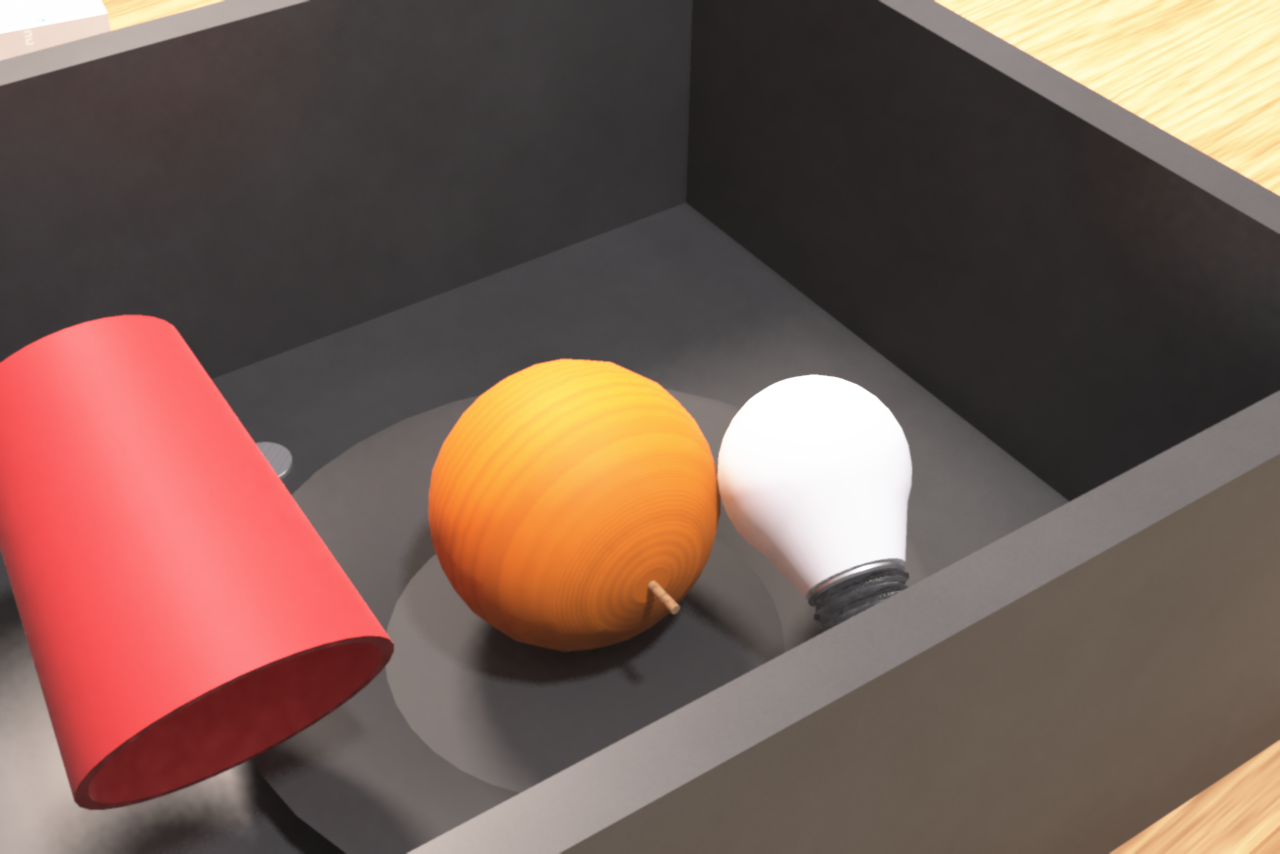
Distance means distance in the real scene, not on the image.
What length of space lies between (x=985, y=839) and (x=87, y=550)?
19.8 centimetres

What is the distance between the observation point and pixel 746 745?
28.5 cm

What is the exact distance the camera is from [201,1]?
750 mm

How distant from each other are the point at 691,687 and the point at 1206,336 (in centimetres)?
15.9

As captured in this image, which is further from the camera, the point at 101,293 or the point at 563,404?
the point at 101,293

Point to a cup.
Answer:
[163,568]

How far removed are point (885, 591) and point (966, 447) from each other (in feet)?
0.405

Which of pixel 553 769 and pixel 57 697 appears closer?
pixel 57 697

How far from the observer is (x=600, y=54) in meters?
0.564

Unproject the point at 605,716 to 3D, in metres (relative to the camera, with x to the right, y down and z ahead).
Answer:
(-0.009, 0.074, 0.435)

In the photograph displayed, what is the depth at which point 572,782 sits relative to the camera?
0.914 feet

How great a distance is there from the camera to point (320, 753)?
414 mm

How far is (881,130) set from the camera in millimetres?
515

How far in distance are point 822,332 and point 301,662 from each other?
0.229 meters

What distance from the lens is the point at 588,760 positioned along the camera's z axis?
282mm

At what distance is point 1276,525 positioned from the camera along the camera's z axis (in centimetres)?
36.2

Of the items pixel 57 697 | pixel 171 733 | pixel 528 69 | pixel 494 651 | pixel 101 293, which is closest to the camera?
pixel 57 697

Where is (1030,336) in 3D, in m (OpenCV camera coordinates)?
(0.112, -0.026, 0.492)
